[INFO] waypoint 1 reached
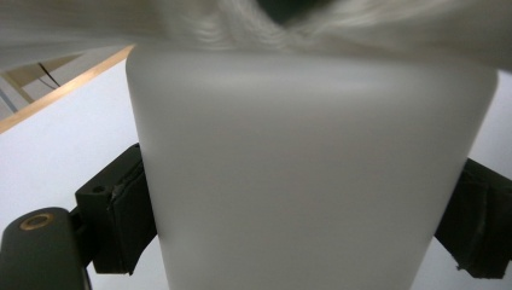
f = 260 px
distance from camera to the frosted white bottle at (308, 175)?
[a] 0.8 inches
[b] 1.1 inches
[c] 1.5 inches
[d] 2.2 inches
d
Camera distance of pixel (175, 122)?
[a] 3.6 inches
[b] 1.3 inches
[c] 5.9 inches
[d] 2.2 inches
d
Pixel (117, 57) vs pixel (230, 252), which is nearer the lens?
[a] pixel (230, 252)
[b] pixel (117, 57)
a
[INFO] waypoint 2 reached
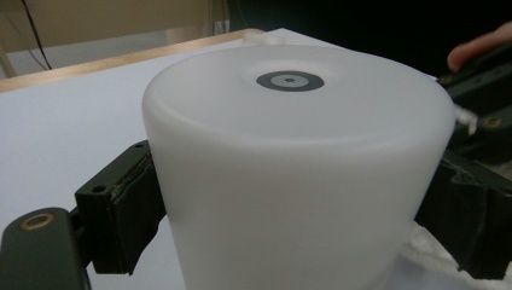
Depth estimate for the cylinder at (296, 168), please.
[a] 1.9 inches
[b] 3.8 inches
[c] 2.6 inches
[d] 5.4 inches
a
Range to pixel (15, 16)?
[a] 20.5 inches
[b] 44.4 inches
b
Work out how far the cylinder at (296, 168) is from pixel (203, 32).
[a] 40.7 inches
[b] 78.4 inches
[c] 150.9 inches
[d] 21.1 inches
b
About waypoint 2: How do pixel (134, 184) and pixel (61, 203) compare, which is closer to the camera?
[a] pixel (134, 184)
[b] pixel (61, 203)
a
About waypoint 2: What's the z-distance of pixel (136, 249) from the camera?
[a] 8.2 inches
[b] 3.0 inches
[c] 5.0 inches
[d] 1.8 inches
b
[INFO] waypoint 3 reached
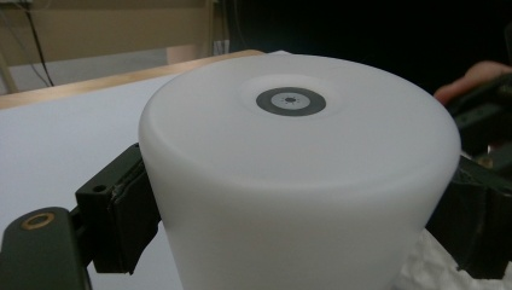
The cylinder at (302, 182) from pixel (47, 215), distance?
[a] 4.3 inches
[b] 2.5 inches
b
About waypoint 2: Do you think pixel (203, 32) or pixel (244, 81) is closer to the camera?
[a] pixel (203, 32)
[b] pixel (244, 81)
b
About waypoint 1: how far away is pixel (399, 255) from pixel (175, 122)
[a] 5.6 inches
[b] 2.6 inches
b
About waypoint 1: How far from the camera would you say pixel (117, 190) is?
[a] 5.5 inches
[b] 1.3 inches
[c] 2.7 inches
c
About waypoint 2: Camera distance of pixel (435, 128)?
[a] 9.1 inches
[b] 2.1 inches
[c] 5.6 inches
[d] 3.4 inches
b
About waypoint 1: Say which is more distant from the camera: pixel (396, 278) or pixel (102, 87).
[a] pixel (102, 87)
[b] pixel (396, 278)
a
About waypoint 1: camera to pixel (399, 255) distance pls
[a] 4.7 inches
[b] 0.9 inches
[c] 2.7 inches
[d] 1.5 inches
c
